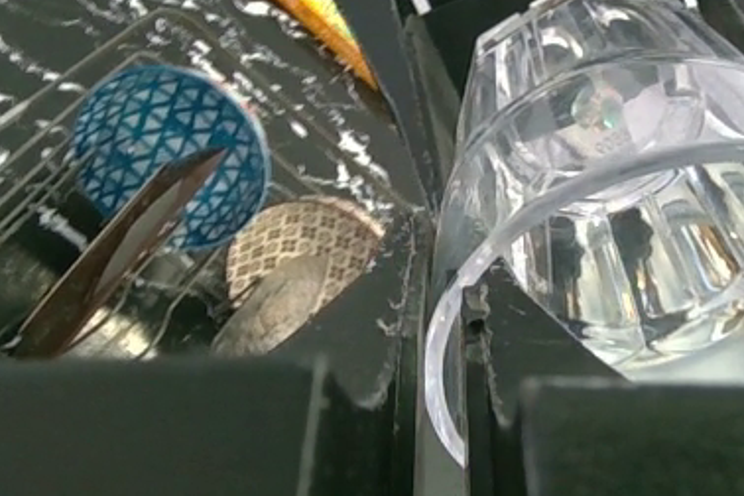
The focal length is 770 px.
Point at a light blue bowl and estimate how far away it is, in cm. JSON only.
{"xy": [152, 117], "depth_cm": 45.5}
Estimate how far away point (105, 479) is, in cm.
3.1
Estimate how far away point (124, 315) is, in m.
0.473
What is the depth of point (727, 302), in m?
0.143
